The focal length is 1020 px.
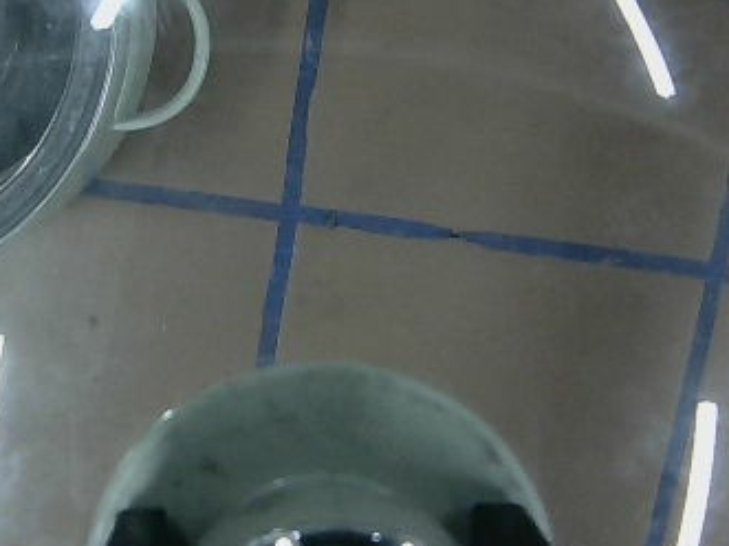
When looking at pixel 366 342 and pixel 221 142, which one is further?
pixel 366 342

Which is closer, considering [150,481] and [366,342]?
[150,481]

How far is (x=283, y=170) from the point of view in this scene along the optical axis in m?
0.544

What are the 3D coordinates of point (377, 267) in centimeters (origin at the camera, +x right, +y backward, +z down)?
(0.7, -56.0, -0.3)

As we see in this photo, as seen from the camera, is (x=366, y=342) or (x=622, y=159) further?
(x=366, y=342)

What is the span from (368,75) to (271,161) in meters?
0.072

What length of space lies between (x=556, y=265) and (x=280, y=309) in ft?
0.489

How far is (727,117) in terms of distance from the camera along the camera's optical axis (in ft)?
1.587

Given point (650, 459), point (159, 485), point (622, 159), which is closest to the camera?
point (159, 485)

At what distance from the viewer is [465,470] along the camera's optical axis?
15.1 centimetres

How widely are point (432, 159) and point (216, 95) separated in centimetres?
11.8

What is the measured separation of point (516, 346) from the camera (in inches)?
22.69

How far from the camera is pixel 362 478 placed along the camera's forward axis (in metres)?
0.145

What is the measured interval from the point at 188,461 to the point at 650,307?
0.450m

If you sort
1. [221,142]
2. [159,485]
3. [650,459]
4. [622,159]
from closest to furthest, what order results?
[159,485] → [622,159] → [221,142] → [650,459]

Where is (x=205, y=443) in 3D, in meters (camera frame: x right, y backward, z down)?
(-0.023, -0.149, 0.025)

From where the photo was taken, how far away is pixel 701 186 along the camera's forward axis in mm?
513

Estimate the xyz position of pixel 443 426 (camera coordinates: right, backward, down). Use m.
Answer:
(0.011, -0.153, 0.022)

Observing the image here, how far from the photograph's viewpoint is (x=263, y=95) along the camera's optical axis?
0.529 meters

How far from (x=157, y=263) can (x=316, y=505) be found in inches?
16.47

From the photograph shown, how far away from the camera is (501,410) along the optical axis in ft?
1.872

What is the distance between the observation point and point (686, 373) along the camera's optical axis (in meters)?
0.569

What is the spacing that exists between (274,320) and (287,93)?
12.4 cm
